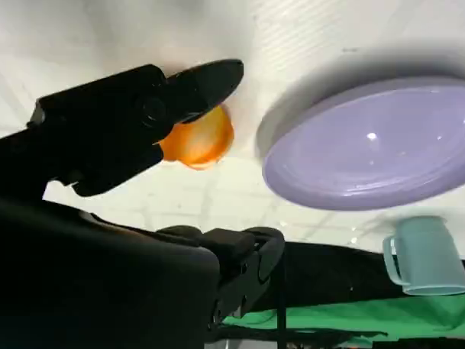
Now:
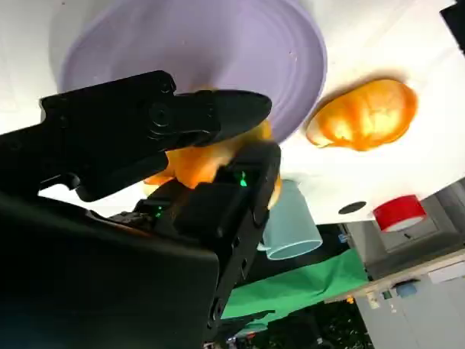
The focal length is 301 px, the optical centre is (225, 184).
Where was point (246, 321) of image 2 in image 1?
[351, 336]
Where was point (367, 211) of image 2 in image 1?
out of view
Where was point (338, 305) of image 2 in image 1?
[462, 344]
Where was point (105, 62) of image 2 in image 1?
[299, 130]
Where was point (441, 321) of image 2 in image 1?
out of view
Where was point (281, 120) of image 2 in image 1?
[445, 173]
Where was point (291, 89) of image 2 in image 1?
[464, 148]
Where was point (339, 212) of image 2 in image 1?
out of view
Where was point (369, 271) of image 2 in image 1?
out of view
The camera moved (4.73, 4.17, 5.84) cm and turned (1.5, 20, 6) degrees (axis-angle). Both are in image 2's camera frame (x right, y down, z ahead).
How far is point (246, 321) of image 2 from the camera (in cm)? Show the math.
Match in image 1: (351, 336)
Lens distortion: small
With the camera's turn undone = (351, 336) rotated by (-1.5, -20, -6) degrees = (254, 325)
Parallax in x = 254 - 246 = 8 px, too small to triangulate
Depth: about 115.8 cm
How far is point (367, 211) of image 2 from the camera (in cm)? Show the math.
Match in image 1: out of view, so can't triangulate
Depth: about 65.7 cm
